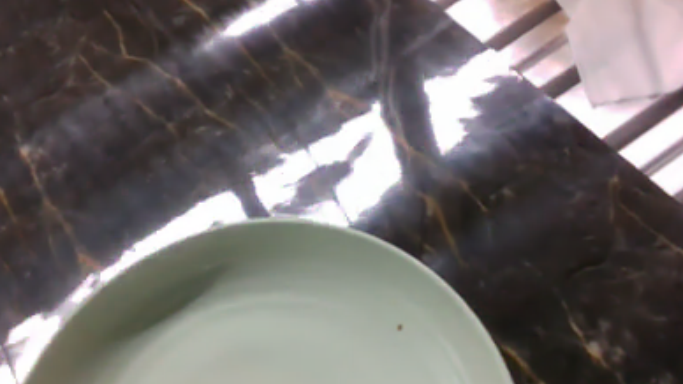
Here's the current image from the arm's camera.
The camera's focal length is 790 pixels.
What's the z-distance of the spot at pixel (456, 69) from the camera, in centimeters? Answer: Approximately 40 cm.
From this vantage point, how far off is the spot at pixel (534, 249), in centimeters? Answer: It's about 34 cm away.
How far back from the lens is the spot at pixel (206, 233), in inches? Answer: About 13 in.
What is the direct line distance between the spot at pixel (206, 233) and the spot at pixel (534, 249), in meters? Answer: Straight line: 0.14 m.
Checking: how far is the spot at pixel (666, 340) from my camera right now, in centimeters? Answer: The depth is 31 cm.
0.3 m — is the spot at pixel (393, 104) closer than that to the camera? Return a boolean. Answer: false
